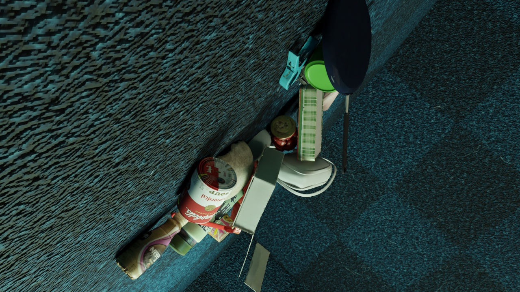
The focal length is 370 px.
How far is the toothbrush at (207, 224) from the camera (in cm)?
93.1
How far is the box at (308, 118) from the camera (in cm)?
101.8
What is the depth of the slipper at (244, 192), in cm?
111.1
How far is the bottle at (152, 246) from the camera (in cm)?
79.6
